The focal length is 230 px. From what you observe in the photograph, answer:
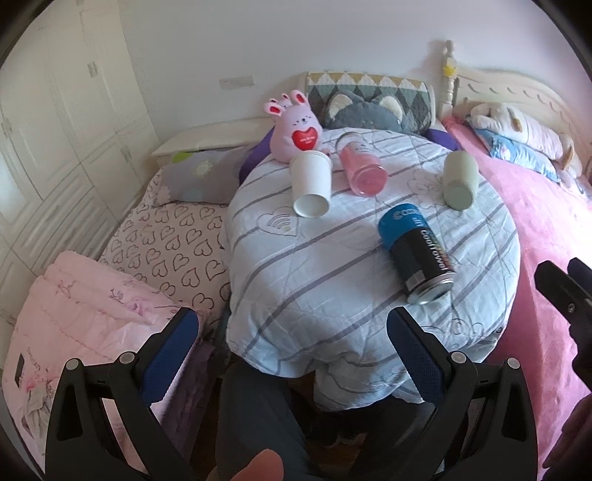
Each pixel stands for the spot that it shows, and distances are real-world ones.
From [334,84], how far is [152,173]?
1.684 metres

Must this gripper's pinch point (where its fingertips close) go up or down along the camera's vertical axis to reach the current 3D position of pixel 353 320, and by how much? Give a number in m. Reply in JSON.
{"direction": "down", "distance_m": 0.051}

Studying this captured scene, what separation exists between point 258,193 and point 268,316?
0.218m

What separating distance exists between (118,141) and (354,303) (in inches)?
77.96

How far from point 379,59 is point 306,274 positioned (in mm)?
1313

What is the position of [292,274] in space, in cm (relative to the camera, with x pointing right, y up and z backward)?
(0.2, -3.9, -28.5)

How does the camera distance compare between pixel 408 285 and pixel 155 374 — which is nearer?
pixel 155 374

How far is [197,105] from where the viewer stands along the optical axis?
54.58 inches

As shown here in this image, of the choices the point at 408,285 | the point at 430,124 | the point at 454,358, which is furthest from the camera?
the point at 430,124

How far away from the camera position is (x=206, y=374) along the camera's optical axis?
61.1 centimetres

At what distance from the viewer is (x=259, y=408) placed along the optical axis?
0.346 metres

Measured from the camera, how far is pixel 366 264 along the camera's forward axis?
279mm

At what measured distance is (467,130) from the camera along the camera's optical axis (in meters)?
0.868

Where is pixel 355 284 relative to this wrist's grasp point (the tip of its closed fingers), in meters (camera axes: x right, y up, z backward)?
(0.078, -0.014, -0.132)

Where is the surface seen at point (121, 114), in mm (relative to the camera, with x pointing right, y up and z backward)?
(-1354, 1033, -1224)

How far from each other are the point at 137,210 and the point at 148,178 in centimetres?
68.4

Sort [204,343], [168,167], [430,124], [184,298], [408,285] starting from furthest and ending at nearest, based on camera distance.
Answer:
[168,167] → [430,124] → [184,298] → [204,343] → [408,285]

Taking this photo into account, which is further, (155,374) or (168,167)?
(168,167)

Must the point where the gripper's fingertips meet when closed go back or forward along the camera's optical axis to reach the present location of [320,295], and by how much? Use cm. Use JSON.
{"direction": "forward", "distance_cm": 13.0}

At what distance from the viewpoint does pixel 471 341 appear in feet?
0.662

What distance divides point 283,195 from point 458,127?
1.226m

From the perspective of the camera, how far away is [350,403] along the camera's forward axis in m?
0.305

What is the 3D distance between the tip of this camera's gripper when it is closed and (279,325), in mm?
169

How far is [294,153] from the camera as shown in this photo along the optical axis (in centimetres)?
43.1

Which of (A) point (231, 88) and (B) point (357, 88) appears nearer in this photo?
(B) point (357, 88)

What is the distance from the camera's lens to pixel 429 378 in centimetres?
6.3

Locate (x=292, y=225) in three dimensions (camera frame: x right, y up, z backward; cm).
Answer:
(0.2, 2.7, -33.7)
